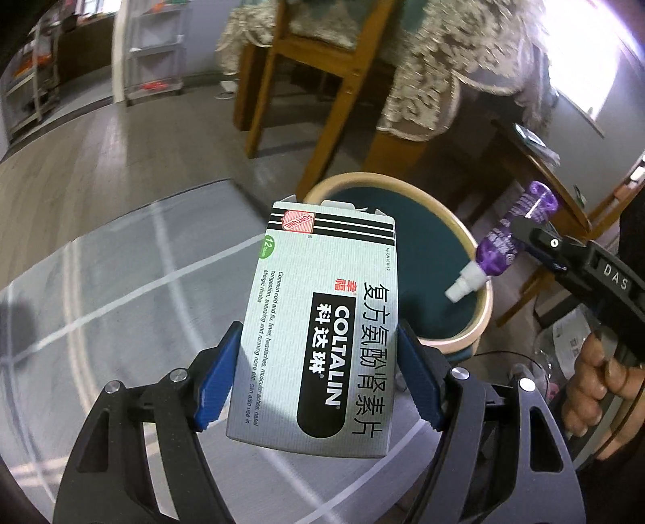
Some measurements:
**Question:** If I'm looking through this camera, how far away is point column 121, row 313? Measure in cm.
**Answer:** Approx. 16.9 centimeters.

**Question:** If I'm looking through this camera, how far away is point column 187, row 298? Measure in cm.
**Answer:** Approx. 19.9 centimeters.

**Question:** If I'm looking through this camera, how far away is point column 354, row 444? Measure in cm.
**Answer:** Approx. 8.0 centimeters.

